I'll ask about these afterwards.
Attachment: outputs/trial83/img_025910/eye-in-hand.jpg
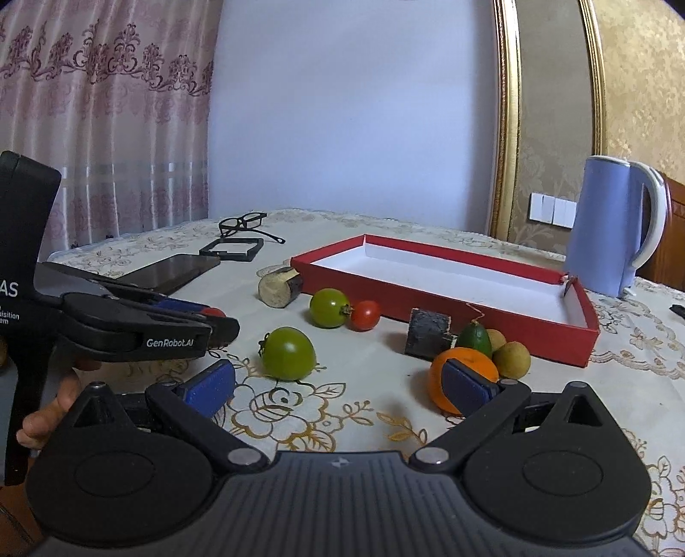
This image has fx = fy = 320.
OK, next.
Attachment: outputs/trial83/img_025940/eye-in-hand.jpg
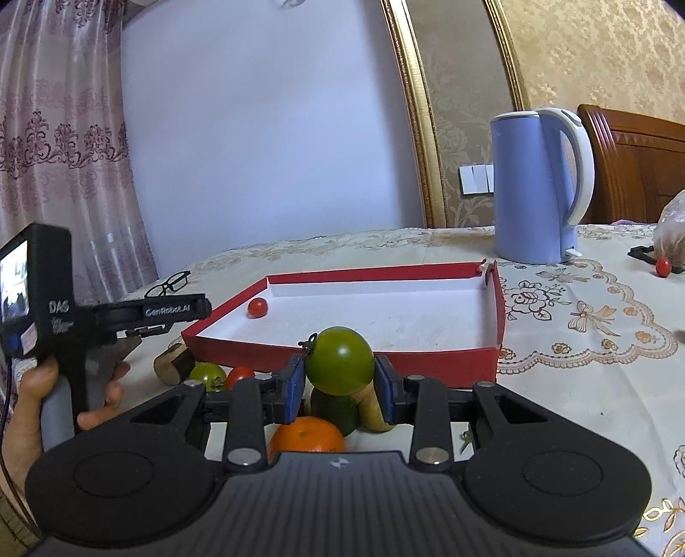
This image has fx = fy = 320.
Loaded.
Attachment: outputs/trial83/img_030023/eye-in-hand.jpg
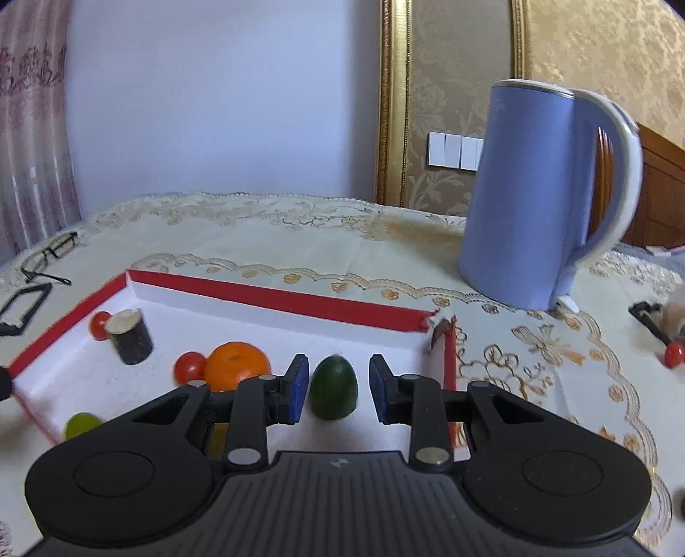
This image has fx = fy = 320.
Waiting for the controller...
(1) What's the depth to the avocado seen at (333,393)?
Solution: 17.8 centimetres
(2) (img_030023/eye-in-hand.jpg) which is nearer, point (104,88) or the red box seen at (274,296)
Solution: The red box seen at (274,296)
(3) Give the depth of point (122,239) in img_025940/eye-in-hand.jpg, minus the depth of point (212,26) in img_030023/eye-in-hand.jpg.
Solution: 53.3 centimetres
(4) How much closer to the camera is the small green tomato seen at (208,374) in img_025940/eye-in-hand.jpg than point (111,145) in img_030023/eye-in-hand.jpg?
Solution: 62.9 centimetres
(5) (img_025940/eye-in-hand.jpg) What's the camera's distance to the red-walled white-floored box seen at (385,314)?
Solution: 35.5 centimetres
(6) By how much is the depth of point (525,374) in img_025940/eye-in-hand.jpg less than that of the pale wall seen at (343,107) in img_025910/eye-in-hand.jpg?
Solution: 87.5 centimetres
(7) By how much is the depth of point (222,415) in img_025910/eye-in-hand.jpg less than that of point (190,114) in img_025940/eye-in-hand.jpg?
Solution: 92.1 centimetres
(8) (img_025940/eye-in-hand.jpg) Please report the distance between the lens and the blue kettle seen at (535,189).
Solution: 38.4 centimetres
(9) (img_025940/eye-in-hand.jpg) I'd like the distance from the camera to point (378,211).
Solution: 109.7 centimetres
